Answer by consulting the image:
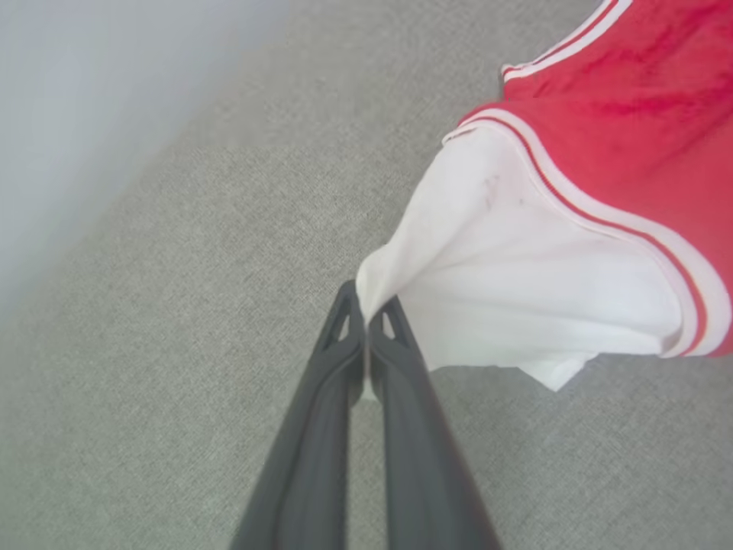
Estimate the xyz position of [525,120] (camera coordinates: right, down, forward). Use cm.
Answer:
(7.5, -7.3, 16.9)

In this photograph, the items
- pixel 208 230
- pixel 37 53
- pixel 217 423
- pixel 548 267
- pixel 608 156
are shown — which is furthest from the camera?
pixel 37 53

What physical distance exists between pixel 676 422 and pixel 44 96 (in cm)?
54.5

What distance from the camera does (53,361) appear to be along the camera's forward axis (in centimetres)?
26.5

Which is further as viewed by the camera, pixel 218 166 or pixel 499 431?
pixel 218 166

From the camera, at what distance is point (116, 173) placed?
456mm

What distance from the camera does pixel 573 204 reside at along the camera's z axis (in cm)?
15.5

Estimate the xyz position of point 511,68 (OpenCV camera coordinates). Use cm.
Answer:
(8.6, -12.3, 21.1)

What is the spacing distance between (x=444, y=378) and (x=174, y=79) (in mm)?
446

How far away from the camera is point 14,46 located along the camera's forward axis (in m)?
0.31

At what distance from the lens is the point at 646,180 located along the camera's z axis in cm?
16.7

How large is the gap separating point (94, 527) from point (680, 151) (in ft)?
1.25

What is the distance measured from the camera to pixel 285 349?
211 mm

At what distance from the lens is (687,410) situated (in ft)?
0.52

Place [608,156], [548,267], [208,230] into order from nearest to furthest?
[548,267]
[608,156]
[208,230]

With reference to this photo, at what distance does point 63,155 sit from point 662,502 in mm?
568

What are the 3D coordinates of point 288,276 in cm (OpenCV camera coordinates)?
(-4.5, 0.0, 22.2)

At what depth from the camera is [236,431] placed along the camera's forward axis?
0.684ft

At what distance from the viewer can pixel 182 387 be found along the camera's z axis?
8.85 inches

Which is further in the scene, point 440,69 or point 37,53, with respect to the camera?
point 37,53

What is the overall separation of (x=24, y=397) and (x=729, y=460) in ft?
1.37

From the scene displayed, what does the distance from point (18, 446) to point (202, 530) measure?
0.525 feet
